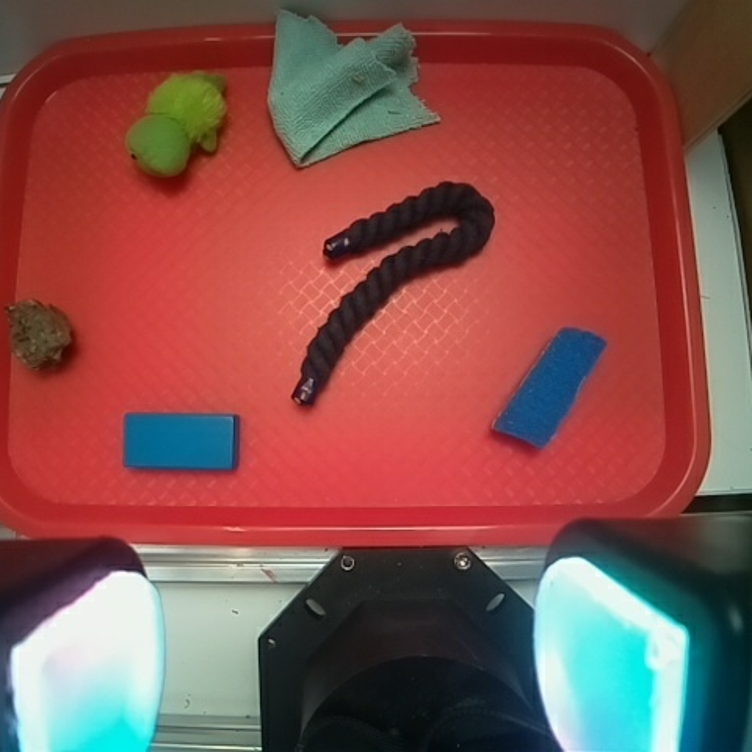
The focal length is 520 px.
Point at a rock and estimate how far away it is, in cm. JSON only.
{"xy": [41, 334], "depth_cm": 28.8}
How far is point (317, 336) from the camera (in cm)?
30.2
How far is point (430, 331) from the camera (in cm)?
30.5
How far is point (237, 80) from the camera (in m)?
0.329
